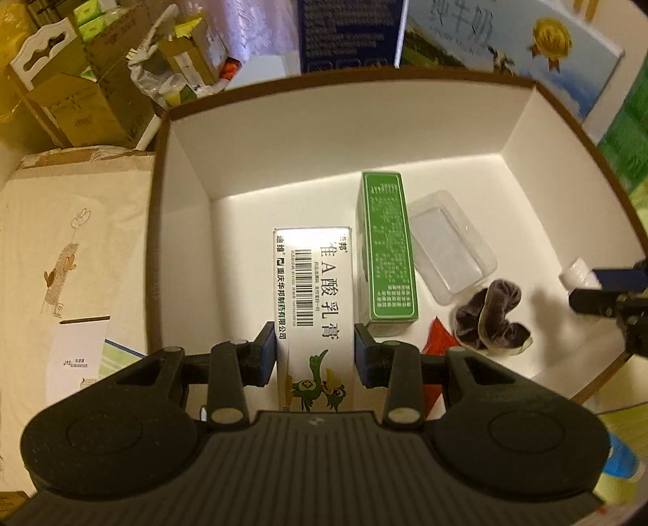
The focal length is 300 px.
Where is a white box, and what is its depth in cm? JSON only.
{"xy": [314, 269], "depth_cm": 13.6}
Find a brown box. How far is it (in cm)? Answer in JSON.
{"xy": [109, 110], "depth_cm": 57.7}
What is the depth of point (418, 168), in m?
0.251
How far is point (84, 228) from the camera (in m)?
0.585
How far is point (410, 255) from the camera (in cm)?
17.4
